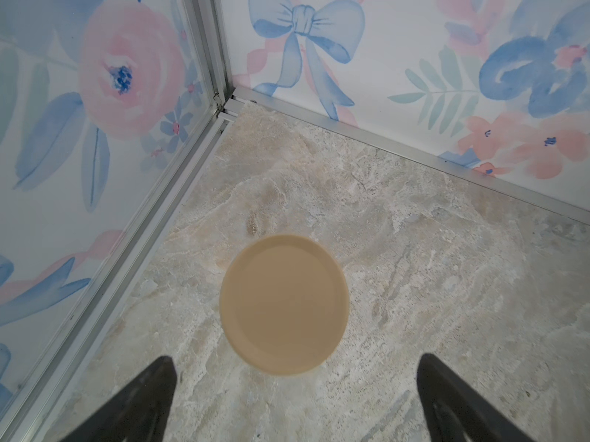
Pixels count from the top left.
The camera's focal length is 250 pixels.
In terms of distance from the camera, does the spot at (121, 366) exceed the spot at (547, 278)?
nope
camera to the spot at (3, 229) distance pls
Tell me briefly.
Depth: 196 millimetres.
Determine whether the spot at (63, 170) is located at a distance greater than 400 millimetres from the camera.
nope
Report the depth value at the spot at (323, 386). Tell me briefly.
230 millimetres, roughly.
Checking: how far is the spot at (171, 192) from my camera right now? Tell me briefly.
Depth: 324 millimetres.
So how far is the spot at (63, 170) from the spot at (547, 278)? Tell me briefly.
Somewhere around 524 millimetres.
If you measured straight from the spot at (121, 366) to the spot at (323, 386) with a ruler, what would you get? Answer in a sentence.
My estimate is 189 millimetres.
